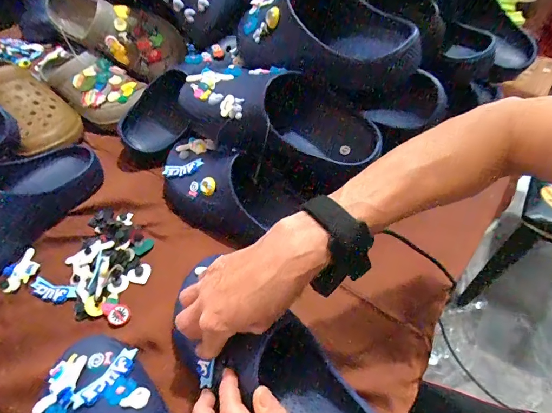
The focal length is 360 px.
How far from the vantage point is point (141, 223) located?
50.8cm

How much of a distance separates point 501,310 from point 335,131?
0.923 m

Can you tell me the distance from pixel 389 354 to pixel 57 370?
33.7 cm

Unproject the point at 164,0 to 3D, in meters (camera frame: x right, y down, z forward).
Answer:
(-0.177, -0.328, 0.575)

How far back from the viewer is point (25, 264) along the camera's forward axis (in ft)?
1.515

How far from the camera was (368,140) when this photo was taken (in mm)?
453

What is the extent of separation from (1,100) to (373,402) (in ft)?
2.249

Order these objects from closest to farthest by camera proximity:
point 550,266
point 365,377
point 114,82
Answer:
1. point 365,377
2. point 114,82
3. point 550,266

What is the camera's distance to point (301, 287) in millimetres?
286

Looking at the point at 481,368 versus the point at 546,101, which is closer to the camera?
the point at 546,101

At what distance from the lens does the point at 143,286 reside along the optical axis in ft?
1.491

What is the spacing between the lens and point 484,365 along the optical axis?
38.09 inches

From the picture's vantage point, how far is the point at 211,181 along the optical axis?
0.472 metres

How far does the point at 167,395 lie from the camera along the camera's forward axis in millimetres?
361

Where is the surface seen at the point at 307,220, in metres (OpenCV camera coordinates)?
(0.025, 0.011, 0.286)

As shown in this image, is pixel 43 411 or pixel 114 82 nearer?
pixel 43 411

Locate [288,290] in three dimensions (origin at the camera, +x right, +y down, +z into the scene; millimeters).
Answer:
(10, 66, 283)

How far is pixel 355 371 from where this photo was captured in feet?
1.270

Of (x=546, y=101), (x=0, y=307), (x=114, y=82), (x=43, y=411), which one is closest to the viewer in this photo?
(x=546, y=101)

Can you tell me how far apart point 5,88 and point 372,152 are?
23.11 inches

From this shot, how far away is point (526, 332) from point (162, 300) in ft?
3.532

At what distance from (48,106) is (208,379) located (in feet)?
1.723

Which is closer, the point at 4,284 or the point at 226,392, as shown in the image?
the point at 226,392
